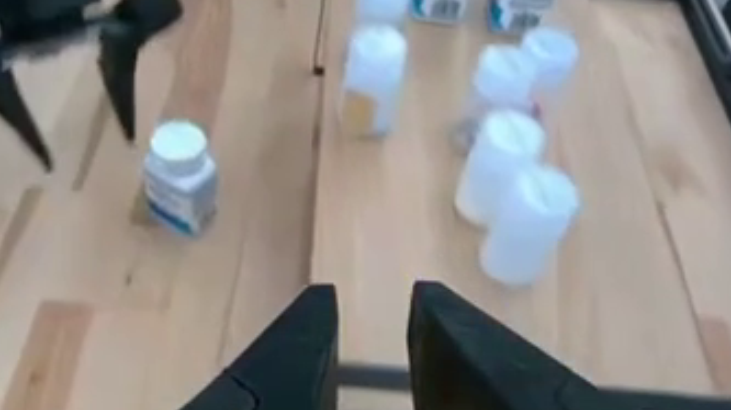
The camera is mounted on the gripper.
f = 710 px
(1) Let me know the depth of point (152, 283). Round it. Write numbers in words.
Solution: Fifty centimetres
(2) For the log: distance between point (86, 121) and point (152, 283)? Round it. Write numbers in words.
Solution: Eighteen centimetres
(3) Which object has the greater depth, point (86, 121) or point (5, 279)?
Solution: Point (86, 121)
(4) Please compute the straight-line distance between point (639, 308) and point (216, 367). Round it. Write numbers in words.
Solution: Twenty-six centimetres
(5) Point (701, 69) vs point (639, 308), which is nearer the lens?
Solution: Point (639, 308)
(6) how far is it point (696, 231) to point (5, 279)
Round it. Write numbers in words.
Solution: Fifty-five centimetres
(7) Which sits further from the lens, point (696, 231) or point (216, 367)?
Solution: Point (696, 231)
